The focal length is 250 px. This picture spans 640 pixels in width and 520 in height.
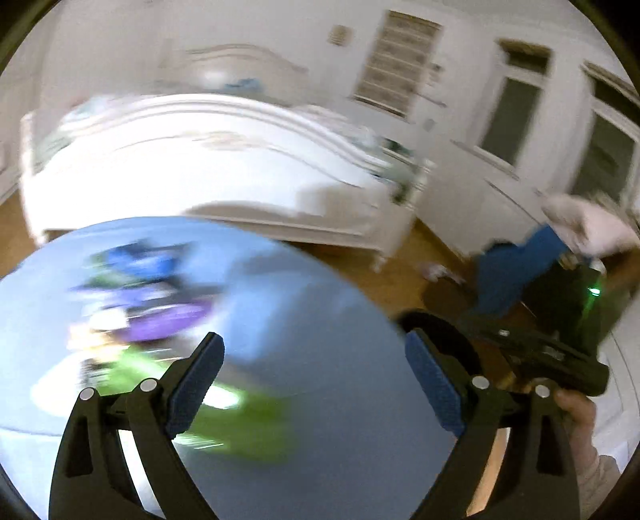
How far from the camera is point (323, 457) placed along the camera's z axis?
146mm

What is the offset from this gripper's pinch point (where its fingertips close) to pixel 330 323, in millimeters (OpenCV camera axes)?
(18, 25, 126)

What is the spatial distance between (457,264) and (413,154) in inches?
48.51

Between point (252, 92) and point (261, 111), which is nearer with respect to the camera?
point (261, 111)

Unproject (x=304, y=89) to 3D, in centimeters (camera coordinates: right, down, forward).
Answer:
(-11.0, -199.7, 224.7)

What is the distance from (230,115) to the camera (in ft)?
2.194

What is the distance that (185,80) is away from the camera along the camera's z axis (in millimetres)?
1745

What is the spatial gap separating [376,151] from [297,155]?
632 mm

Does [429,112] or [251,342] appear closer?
[251,342]

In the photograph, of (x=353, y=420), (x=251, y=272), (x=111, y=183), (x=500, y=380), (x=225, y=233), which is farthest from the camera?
(x=500, y=380)

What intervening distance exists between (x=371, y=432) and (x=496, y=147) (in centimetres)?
224.4

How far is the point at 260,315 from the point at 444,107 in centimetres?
265.3

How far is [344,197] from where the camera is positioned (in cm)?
103.4

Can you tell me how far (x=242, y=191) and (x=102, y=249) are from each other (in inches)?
28.64

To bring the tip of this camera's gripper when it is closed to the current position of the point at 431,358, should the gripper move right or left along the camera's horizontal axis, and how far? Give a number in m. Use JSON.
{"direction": "right", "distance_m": 0.045}

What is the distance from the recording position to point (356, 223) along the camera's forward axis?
1.154 metres

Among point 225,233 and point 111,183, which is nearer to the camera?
point 225,233

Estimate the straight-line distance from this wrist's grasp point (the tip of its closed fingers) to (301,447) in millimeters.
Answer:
104

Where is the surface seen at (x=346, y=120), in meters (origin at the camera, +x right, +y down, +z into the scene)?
(0.183, -0.828, 1.202)

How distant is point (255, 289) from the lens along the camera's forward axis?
0.261m

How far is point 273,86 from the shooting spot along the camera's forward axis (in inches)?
83.60

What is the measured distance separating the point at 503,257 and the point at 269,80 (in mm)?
2646

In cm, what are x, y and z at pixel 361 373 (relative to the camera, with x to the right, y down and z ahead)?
(4.5, 10.2, 21.8)

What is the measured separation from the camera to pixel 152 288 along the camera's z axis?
195mm

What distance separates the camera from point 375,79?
6.905 ft

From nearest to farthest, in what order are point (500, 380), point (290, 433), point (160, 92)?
point (290, 433) → point (500, 380) → point (160, 92)

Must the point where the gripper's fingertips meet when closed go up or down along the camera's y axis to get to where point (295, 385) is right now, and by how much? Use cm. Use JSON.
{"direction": "down", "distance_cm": 6.5}
